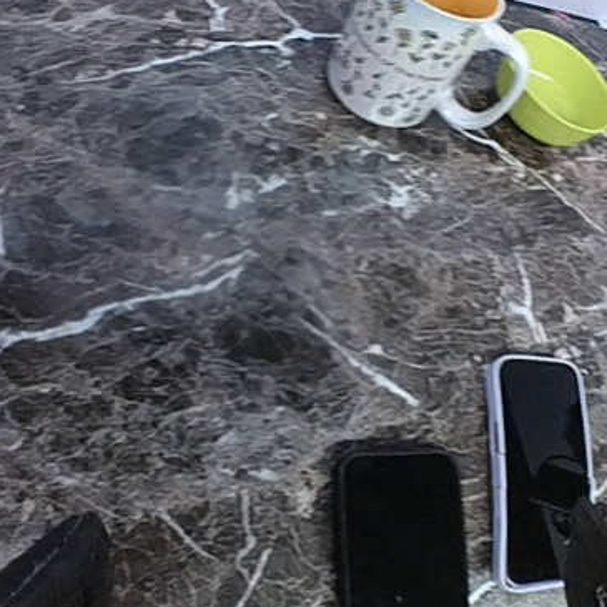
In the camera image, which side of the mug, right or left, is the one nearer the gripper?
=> Left
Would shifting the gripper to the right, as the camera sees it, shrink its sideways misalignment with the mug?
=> Yes
